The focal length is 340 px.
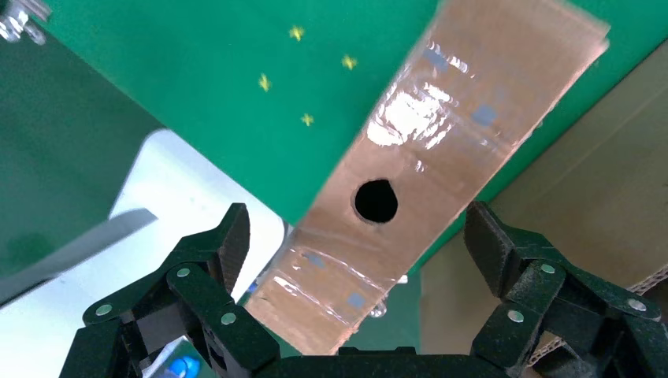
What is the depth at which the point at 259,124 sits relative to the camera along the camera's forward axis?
36.1 centimetres

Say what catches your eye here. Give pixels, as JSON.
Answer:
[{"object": "box", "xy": [441, 118]}]

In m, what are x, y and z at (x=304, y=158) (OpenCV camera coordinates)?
(-0.034, -0.036, 0.363)

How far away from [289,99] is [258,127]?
4.8cm

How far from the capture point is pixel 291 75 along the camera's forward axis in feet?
1.09

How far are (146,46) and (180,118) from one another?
79 mm

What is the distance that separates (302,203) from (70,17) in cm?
32.2

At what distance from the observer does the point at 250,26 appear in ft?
1.06

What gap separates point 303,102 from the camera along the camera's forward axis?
1.114ft

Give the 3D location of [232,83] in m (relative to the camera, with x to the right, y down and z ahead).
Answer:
(-0.106, -0.112, 0.351)

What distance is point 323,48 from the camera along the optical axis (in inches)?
12.41

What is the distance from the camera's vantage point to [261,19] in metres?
0.32

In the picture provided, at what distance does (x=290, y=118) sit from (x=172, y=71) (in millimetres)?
138

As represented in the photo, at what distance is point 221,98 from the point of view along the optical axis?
1.181 ft

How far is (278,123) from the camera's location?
355 mm
